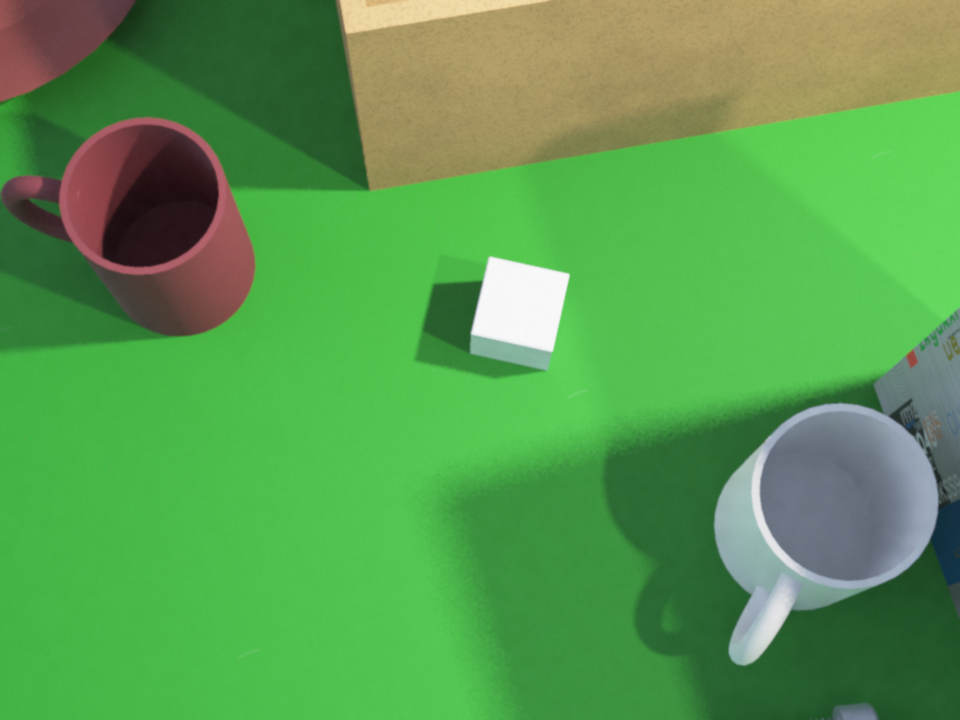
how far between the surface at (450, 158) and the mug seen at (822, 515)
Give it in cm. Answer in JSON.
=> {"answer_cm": 23.5}
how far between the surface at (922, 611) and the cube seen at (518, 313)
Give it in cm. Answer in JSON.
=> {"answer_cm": 22.5}
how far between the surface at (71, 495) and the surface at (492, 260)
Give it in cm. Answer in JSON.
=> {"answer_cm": 21.8}
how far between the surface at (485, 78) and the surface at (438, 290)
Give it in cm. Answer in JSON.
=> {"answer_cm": 12.5}
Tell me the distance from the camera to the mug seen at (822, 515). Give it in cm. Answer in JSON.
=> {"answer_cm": 72.0}
